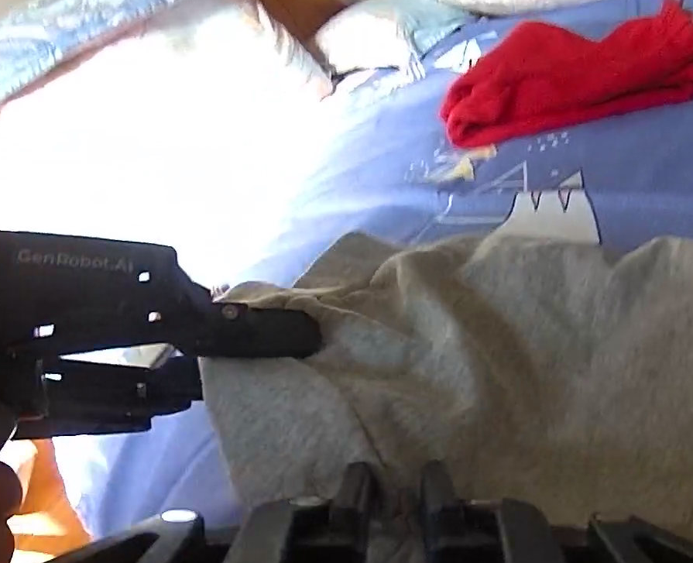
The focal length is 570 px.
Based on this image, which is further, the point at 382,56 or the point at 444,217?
the point at 382,56

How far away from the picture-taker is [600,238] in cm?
32.4

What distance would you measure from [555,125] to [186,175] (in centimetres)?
57.6

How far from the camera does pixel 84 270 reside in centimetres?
16.1

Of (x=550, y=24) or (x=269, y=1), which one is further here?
(x=269, y=1)

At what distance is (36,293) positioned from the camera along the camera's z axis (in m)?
0.15

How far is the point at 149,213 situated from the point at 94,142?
0.14 metres

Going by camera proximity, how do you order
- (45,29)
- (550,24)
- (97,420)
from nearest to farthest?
(97,420), (550,24), (45,29)

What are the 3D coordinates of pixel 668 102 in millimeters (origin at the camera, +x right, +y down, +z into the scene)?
(267, -158, 421)

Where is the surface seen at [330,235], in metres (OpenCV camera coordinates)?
(-0.015, -0.041, 0.522)

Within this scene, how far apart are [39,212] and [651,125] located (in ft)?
2.43

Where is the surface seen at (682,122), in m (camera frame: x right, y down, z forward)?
(0.257, -0.131, 0.387)

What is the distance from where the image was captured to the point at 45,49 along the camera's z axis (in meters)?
0.70

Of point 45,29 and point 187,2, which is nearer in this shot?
point 45,29

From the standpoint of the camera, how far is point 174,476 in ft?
1.13

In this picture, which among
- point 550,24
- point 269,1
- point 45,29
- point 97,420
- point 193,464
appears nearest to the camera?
point 97,420

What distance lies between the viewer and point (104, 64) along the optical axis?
0.78m

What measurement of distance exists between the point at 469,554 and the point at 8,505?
0.16 meters

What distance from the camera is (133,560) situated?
2.99 inches

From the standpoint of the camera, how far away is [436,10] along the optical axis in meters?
1.03

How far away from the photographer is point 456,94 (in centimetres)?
52.0

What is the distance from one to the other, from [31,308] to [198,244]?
0.57 metres

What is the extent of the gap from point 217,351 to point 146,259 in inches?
1.53
